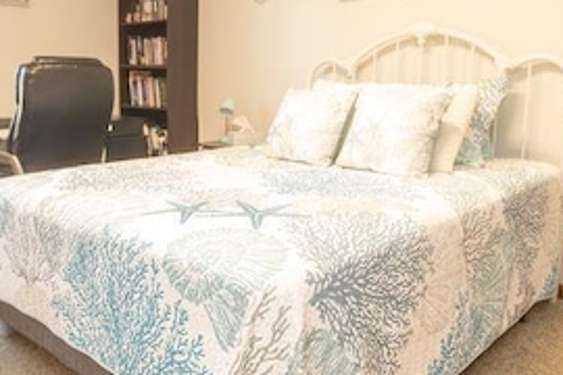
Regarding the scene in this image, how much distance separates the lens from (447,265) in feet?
5.31

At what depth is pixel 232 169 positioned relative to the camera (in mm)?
2308

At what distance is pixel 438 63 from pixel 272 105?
1.25 metres

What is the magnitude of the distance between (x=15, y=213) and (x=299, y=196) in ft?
3.18

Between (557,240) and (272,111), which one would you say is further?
(272,111)

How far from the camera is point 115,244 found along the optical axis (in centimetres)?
146

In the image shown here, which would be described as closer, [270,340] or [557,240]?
[270,340]

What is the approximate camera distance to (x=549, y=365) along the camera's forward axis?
83.1 inches

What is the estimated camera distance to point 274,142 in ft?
8.81

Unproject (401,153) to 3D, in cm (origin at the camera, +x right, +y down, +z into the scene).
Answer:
(51, -15, 228)

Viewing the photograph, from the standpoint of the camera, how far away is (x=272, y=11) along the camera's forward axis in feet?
11.9

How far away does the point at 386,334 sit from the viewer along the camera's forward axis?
1.38 metres

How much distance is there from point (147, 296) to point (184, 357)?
0.61 ft

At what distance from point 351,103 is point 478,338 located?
1226mm

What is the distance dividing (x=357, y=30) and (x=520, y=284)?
1768 mm

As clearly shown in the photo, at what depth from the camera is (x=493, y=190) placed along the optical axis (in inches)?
78.8

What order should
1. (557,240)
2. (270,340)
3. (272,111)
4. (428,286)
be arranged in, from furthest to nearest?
(272,111)
(557,240)
(428,286)
(270,340)

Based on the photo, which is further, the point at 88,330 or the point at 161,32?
the point at 161,32

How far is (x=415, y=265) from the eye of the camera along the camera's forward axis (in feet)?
4.86

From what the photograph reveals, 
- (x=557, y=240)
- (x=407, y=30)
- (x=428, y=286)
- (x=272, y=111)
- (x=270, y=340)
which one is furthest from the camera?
(x=272, y=111)

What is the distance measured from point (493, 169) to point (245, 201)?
1.23m

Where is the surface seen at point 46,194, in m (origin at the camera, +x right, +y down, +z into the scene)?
(-0.80, 0.02, 1.82)

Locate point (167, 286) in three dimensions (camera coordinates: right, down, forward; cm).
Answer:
(-28, 23, 131)
